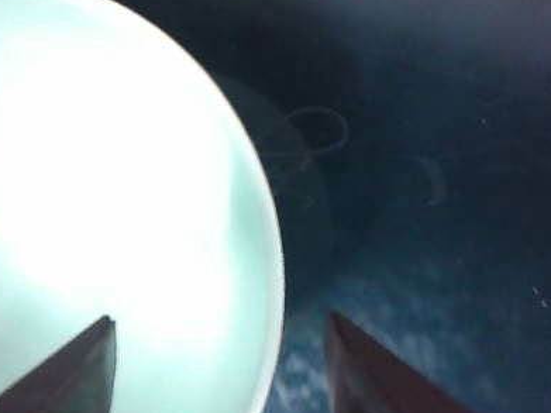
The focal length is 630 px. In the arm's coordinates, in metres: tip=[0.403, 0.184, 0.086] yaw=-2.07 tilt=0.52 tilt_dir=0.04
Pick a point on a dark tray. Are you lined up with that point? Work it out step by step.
Dark tray: pixel (436, 68)
Going straight down, the gripper lands at: (235, 327)
Gap right in the image ~ 0.043 m
Gap up in the image ~ 0.062 m
Image right, in the arm's axes = (cos(yaw), sin(yaw)) = (cos(-2.07), sin(-2.07)) = (-0.479, -0.878)
Image up, in the arm's axes = (-sin(yaw), cos(yaw)) = (0.878, -0.479)
Move = gap right * image right + gap up * image up = 0.043 * (-0.479, -0.878) + 0.062 * (0.878, -0.479) = (0.034, -0.067) m
Goal = tip + move = (0.403, 0.184) + (0.034, -0.067) = (0.437, 0.117) m
Length of the move = sqrt(0.034**2 + (-0.067)**2) = 0.075 m
Lined up (within 0.02 m)? 0.075 >= 0.02, so no
